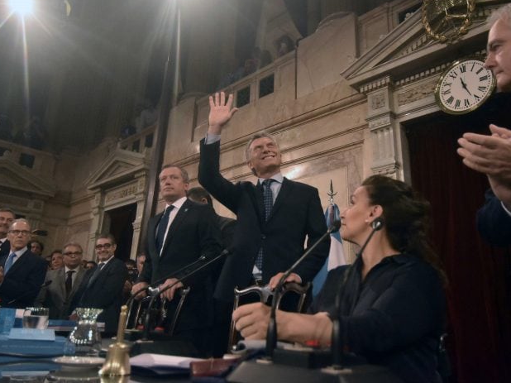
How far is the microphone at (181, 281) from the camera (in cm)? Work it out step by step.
Edge pixels: (227, 249), (142, 339)
True span across the line of sight: about 38.3 cm
Span in pixels = sqrt((227 - 142)^2 + (339 - 249)^2) = 124 px
Focal length: about 430 px
Distance from the camera = focal length * true span / span in pixels = 430 * 38.3 / 124 = 132.8 cm
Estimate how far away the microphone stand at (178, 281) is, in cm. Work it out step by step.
Edge pixels: (125, 303), (204, 262)
True span across the line of sight: about 41.0 cm
Span in pixels = sqrt((204 - 125)^2 + (303 - 262)^2) = 89 px
Distance from the camera = focal length * true span / span in pixels = 430 * 41.0 / 89 = 198.1 cm
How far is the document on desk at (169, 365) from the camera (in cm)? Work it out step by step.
Edge pixels: (129, 361), (190, 367)
True span across the line of sight: about 13.9 cm
Span in pixels = sqrt((190 - 129)^2 + (367 - 361)^2) = 61 px
Distance from the camera = focal length * true span / span in pixels = 430 * 13.9 / 61 = 98.0 cm
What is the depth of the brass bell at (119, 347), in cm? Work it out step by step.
Edge pixels: (122, 306), (122, 381)
True span across the line of sight: about 16.0 cm
Span in pixels = 381 - 306 = 75 px
Distance from the camera = focal length * true span / span in pixels = 430 * 16.0 / 75 = 91.7 cm
